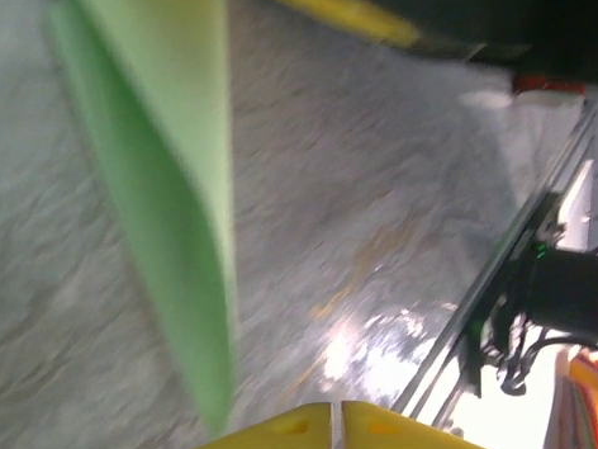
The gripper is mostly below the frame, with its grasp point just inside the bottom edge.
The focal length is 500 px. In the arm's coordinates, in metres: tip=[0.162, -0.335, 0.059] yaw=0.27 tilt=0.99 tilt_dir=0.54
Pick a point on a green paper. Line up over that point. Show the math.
Green paper: pixel (139, 22)
Where the gripper would land: (170, 362)
Gap right in the image: about -0.003 m
Gap up in the image: about 0.076 m
Image right, in the arm's axes = (cos(yaw), sin(yaw)) = (cos(0.27), sin(0.27)) = (0.964, 0.267)
Image up, in the arm's axes = (-sin(yaw), cos(yaw)) = (-0.267, 0.964)
Move = gap right * image right + gap up * image up = -0.003 * (0.964, 0.267) + 0.076 * (-0.267, 0.964) = (-0.023, 0.072) m
Goal = tip + move = (0.162, -0.335) + (-0.023, 0.072) = (0.139, -0.263) m
Length of the move = sqrt((-0.023)^2 + 0.072^2) = 0.076 m
Lined up before moving (within 0.02 m)? 0.076 >= 0.02, so no
